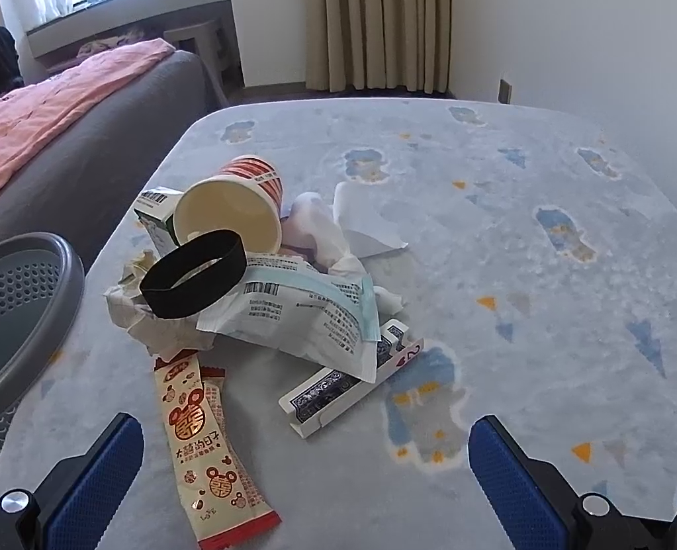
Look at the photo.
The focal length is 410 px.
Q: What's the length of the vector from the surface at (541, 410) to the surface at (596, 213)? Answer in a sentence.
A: The surface at (596, 213) lies at a distance from the surface at (541, 410) of about 275 mm.
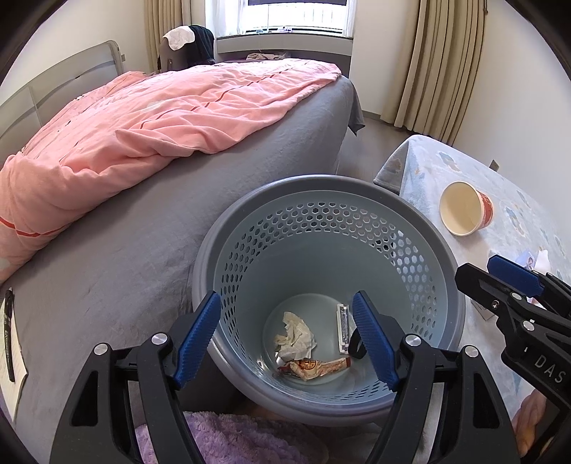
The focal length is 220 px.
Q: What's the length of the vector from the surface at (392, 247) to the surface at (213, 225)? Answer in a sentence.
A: The surface at (213, 225) lies at a distance from the surface at (392, 247) of about 231 mm.
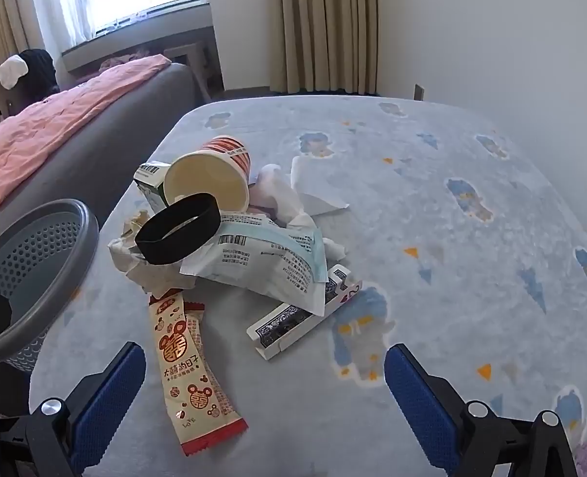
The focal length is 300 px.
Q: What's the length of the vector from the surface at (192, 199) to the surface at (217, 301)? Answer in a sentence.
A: The surface at (217, 301) lies at a distance from the surface at (192, 199) of about 88 mm.
